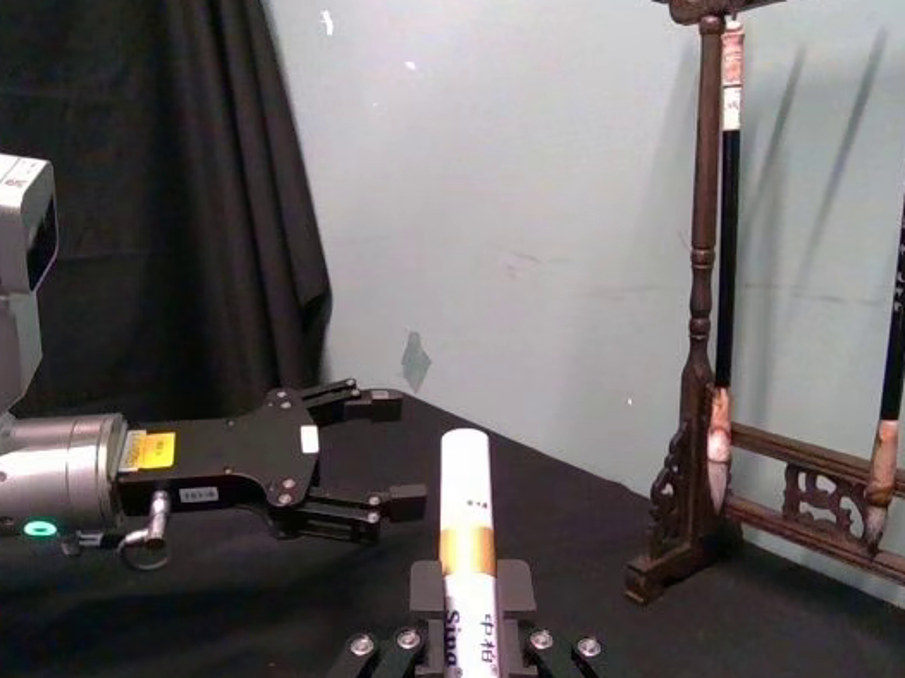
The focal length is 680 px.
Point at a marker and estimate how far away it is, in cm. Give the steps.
Pixel: (467, 537)
Opposite edges: (443, 573), (494, 572)
Apparent span = sqrt((494 - 443)^2 + (573 - 572)^2) = 51 px
Real span ≈ 1.2 cm
Distance from the camera = focal length * real span / apparent span = 680 * 1.2 / 51 = 16.0 cm
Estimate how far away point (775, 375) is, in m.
0.425
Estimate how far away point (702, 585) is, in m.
0.416
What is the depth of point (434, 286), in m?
0.744
